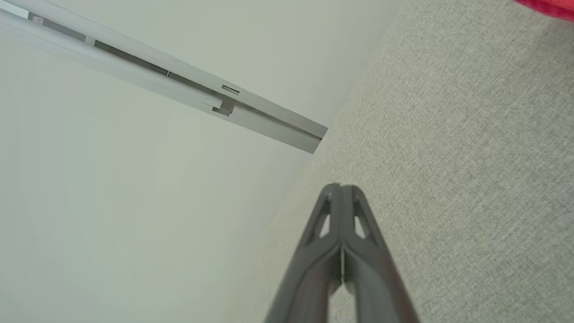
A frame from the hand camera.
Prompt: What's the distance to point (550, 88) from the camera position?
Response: 14.8 centimetres

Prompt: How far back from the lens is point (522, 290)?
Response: 13.0 centimetres

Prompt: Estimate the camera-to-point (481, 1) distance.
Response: 21.9 centimetres

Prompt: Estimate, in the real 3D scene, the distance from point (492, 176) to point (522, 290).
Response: 5.7 centimetres

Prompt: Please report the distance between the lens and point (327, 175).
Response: 36.5 centimetres

